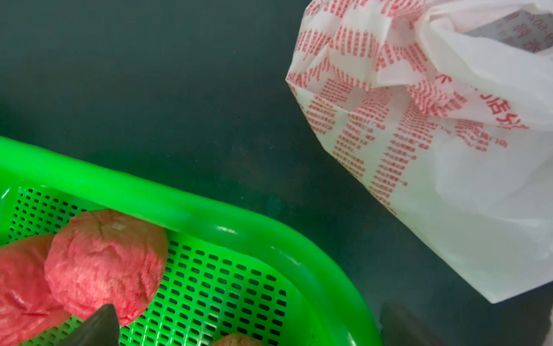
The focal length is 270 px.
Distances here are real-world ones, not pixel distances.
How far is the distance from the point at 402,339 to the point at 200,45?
229mm

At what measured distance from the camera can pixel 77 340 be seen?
6.8cm

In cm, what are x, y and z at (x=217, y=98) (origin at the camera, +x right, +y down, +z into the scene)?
(-5.1, -5.8, 22.0)

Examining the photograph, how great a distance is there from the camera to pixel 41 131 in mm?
240

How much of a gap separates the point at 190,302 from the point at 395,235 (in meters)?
0.160

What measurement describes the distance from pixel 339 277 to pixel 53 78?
1.032ft

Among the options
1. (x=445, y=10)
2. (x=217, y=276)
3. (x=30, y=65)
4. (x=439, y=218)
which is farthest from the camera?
(x=30, y=65)

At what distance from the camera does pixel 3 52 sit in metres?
0.255

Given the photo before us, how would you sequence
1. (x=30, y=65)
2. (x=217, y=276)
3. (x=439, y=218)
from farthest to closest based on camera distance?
(x=30, y=65), (x=217, y=276), (x=439, y=218)

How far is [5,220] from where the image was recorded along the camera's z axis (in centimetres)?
23.1

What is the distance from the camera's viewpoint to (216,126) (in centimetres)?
21.9

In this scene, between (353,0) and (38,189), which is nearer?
(353,0)

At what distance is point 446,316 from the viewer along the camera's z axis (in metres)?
0.191

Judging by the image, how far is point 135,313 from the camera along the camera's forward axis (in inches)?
6.31

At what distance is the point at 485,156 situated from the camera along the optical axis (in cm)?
13.7

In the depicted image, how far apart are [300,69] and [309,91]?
0.012 metres

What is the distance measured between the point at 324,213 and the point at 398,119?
0.285 ft

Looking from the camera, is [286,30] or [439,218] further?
[286,30]

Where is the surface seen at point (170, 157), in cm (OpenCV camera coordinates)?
(-9.3, -1.3, 22.2)

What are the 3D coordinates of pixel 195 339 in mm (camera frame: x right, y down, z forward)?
(-65, 122, 204)

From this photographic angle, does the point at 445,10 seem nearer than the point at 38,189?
Yes

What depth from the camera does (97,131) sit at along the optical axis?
0.233 metres

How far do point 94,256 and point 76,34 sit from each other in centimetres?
22.1
